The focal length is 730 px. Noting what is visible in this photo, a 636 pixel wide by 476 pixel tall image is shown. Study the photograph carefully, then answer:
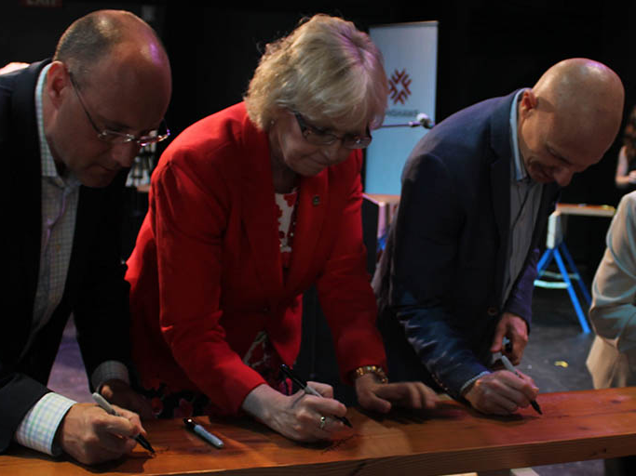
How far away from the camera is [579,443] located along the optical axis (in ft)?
4.94

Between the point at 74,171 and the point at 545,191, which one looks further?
the point at 545,191

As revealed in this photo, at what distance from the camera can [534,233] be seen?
190cm

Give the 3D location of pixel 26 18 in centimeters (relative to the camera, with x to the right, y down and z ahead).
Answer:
(-305, -232, 795)

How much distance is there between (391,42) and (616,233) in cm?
585

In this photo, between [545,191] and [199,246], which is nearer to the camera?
[199,246]

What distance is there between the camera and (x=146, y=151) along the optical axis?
718 centimetres

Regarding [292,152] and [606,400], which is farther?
[606,400]

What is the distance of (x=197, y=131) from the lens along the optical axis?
1516 millimetres

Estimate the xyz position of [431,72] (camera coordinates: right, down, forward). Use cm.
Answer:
(113, -165, 726)

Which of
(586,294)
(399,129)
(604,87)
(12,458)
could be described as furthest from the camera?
(399,129)

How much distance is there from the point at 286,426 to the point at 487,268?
637 mm

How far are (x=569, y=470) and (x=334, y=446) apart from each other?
2.23m

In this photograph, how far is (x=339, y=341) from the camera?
1671mm

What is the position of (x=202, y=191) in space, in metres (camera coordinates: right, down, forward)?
(-0.23, -0.09, 1.46)

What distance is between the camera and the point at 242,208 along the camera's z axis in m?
1.51

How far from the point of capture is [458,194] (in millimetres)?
1668

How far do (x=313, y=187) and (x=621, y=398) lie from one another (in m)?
0.94

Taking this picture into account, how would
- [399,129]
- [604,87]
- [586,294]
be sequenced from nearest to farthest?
[604,87] < [586,294] < [399,129]

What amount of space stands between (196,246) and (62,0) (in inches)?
290

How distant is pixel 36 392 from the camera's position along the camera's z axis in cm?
130

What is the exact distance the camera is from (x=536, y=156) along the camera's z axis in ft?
5.41

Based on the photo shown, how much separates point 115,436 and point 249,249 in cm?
46
